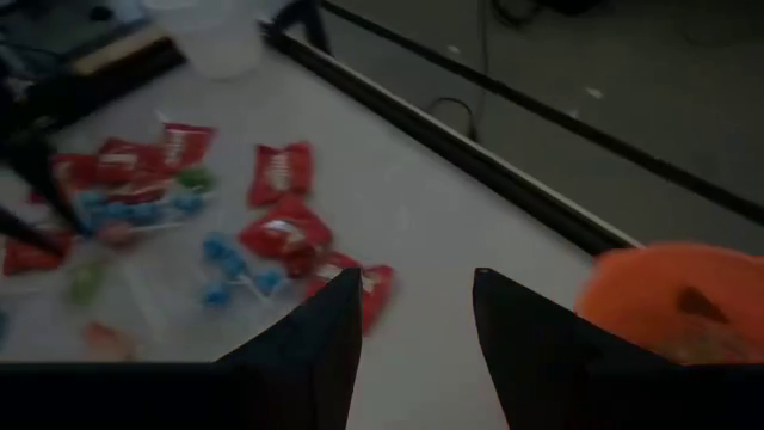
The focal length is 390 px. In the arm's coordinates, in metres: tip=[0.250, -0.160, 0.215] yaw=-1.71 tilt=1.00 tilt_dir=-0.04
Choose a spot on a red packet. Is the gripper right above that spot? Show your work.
Red packet: pixel (284, 165)
Where the gripper would land: (445, 418)
Gap right in the picture ≈ -0.157 m
Gap up in the picture ≈ 0.259 m
Picture right, in the arm's axes = (cos(yaw), sin(yaw)) = (cos(-1.71), sin(-1.71)) = (-0.139, -0.990)
Picture up, in the arm's axes = (-sin(yaw), cos(yaw)) = (0.990, -0.139)
Move = gap right × picture right + gap up × picture up = -0.157 × (-0.139, -0.990) + 0.259 × (0.990, -0.139) = (0.278, 0.119) m
New position = tip + move = (0.250, -0.160) + (0.278, 0.119) = (0.528, -0.041) m
Length of the move = √(0.278² + 0.119²) = 0.302 m
Lined up (within 0.02 m)? 0.302 ≥ 0.02, so no
